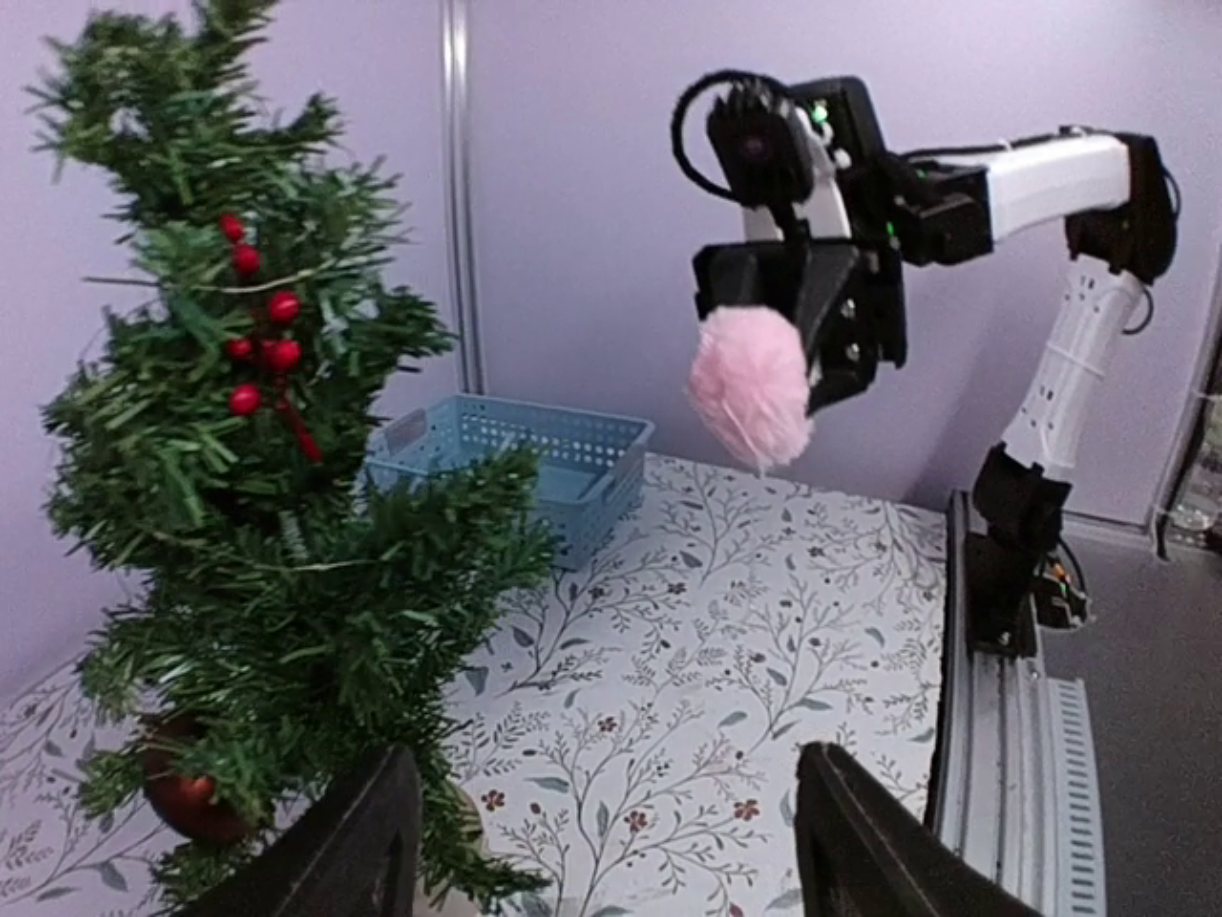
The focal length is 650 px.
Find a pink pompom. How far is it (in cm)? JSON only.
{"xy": [749, 390], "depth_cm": 21.4}
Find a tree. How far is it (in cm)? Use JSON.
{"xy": [308, 619], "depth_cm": 21.6}
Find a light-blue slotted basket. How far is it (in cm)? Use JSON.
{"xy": [613, 476], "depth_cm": 65.7}
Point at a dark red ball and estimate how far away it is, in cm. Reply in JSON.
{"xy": [281, 306], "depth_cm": 15.7}
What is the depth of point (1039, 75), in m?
0.530
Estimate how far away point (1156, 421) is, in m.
0.602
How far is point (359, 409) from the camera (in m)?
0.200
